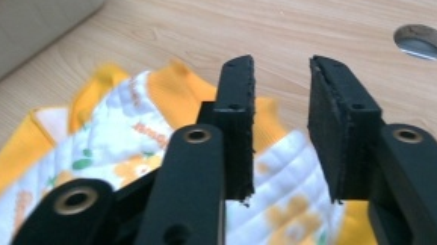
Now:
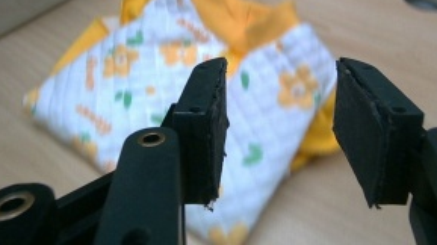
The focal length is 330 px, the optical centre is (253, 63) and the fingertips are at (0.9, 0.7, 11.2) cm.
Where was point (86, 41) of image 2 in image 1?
[19, 153]
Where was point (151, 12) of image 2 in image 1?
[104, 116]
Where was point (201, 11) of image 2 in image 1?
[163, 107]
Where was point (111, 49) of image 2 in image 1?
[51, 174]
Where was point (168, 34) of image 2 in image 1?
[125, 145]
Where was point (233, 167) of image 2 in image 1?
out of view
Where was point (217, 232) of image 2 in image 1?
out of view
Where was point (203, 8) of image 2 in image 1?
[165, 103]
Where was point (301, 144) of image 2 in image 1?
out of view
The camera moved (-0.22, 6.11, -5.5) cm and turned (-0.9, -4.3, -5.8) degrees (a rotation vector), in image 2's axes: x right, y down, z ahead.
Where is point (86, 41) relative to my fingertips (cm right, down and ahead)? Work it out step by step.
Match in image 1: (19, 153)
Lens distortion: small
Without the rotation = (19, 153) rotated by (0.9, 4.3, 5.8) degrees = (48, 122)
Parallax in y = 122 - 41 = 81 px
Pixels from centre = 122 - 63 = 59 px
Depth = (focal length × move down - pixels from centre × move ahead) / parallax = (330 × 6.11 - 59 × (-5.5)) / 81 = (2016.3 - (-324.5)) / 81 = 2340.8 / 81 = 28.9 cm
Right of the camera = (x - centre x) × depth / focal length = (86 - 253) × 28.9 / 330 = -14.6 cm
Down from the camera = (y - centre y) × depth / focal length = (41 - 63) × 28.9 / 330 = -1.9 cm
Offset = (right, down, depth) - fingertips = (-14.6, -1.9, 28.9) - (0.9, 0.7, 11.2) = (-15.5, -2.6, 17.7) cm
Between the fingers? no
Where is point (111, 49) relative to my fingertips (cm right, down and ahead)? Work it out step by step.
Match in image 1: (51, 174)
Lens distortion: small
Without the rotation = (51, 174) rotated by (0.9, 4.3, 5.8) degrees = (75, 145)
Parallax in y = 145 - 49 = 96 px
Pixels from centre = 145 - 63 = 82 px
Depth = (focal length × move down - pixels from centre × move ahead) / parallax = (330 × 6.11 - 82 × (-5.5)) / 96 = (2016.3 - (-451)) / 96 = 2467.3 / 96 = 25.7 cm
Right of the camera = (x - centre x) × depth / focal length = (111 - 253) × 25.7 / 330 = -11.1 cm
Down from the camera = (y - centre y) × depth / focal length = (49 - 63) × 25.7 / 330 = -1.1 cm
Offset = (right, down, depth) - fingertips = (-11.1, -1.1, 25.7) - (0.9, 0.7, 11.2) = (-12.0, -1.8, 14.5) cm
Between the fingers? no
